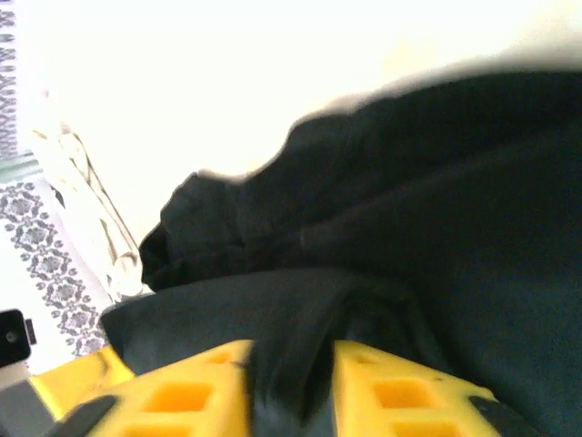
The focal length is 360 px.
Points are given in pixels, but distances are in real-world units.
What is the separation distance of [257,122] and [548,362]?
14.3 cm

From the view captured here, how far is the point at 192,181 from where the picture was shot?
0.761 ft

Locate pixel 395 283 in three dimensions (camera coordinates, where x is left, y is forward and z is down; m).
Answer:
(-0.035, 0.120, 0.020)

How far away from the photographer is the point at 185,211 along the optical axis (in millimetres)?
242

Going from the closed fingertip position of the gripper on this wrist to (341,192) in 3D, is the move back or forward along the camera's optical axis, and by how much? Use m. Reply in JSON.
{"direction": "forward", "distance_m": 0.044}

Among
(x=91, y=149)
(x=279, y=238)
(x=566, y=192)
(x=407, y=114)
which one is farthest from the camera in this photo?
(x=91, y=149)

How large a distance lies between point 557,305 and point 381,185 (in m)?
0.060

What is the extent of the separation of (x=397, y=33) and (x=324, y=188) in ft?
0.196

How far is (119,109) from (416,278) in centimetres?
27.6

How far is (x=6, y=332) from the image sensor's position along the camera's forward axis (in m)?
0.277

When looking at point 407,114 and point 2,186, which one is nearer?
point 407,114

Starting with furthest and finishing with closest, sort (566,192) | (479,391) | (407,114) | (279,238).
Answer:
(279,238) → (407,114) → (566,192) → (479,391)

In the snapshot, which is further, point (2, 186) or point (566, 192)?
point (2, 186)

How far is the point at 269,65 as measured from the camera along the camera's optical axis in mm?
151

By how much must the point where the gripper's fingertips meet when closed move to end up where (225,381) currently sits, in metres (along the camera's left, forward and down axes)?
(0.013, -0.024, -0.005)

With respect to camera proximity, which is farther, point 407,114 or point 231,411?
point 407,114

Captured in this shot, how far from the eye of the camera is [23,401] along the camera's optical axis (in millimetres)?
214

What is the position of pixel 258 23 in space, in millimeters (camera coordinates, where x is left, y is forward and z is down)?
(13, 147, -82)

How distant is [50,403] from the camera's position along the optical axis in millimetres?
211

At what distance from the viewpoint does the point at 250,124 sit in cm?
17.6

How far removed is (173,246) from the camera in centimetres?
26.8

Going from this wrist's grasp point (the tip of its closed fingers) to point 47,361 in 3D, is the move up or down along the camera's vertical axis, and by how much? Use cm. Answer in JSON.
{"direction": "down", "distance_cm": 22.2}

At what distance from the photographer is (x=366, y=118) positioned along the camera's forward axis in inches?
4.64

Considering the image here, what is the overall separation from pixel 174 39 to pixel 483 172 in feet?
0.578

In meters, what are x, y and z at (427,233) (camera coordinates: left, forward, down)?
(-0.043, 0.112, 0.003)

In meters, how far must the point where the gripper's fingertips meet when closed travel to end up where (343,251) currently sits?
0.053

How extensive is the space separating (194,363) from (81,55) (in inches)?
12.95
